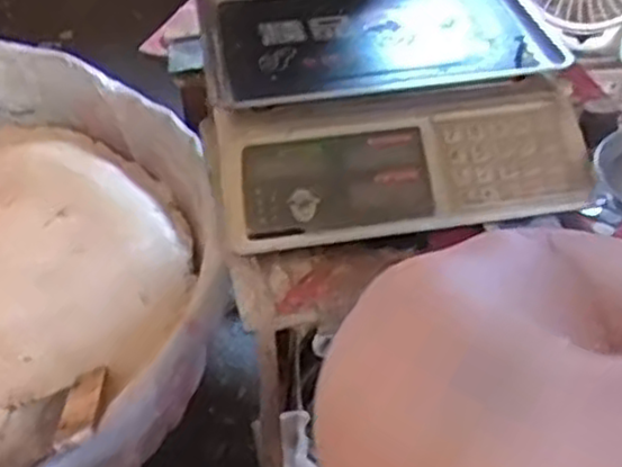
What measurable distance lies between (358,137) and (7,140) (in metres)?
0.652

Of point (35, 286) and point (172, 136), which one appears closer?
point (35, 286)

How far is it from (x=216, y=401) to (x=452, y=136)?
671 mm

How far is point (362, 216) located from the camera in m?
0.718

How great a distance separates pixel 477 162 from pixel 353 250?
0.136m

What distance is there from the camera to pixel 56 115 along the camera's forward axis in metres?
1.203

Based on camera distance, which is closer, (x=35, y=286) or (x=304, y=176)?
(x=304, y=176)

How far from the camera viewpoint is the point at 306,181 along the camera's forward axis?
0.718 m

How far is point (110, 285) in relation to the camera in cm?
99.3

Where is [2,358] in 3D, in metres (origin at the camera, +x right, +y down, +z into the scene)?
(-0.337, 0.136, 0.927)

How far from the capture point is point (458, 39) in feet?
2.797

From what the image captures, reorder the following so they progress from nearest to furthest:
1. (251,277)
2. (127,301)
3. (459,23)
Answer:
(251,277), (459,23), (127,301)

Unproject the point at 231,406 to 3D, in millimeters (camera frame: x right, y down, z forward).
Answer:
(-118, 257, 1249)

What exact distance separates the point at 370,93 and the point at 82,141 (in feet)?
1.869

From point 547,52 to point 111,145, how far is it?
0.648 m

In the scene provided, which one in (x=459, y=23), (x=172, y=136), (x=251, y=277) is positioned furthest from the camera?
(x=172, y=136)

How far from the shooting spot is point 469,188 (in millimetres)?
727

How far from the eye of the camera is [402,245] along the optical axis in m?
0.721

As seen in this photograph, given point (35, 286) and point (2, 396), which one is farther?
point (35, 286)

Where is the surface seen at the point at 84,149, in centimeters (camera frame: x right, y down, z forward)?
(-31.3, -11.7, 115.8)

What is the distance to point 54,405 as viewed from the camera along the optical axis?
850 mm

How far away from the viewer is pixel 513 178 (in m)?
0.732

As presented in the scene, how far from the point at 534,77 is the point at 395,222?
0.610 ft
